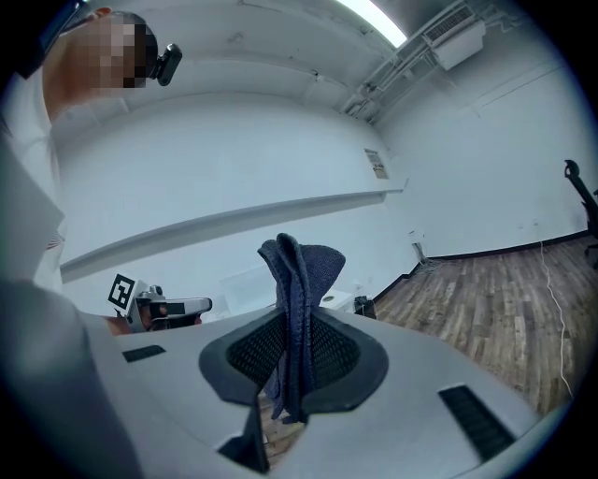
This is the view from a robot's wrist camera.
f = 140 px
Question: Give the depth of pixel (374,172) relative to the camera. (Unit: feet) No need to be exact.
Answer: 6

Question: Report the point-to-point distance between pixel (409,225) and pixel (377,158). (Unit: feet) No need to be exact.
Answer: 4

Question: What depth would a depth sensor at the camera report for the small wall placard @ (376,164)? (Unit: feet) No need to be exact.
Answer: 7

Question: camera to pixel (419,250) longer than camera to pixel (346,146)?
Answer: Yes

Question: the camera and pixel (240,152) less than 6 feet apart?
Answer: Yes

Question: Need depth of pixel (377,158) from the camera. (Unit: feet) No need to be exact.
Answer: 7

Question: I'd like the distance from the camera to pixel (409,225). (Unit: feet) No need to be exact.
Answer: 7

Question: Is the gap between the camera and pixel (372,145) smaller than 3 feet?
Answer: No

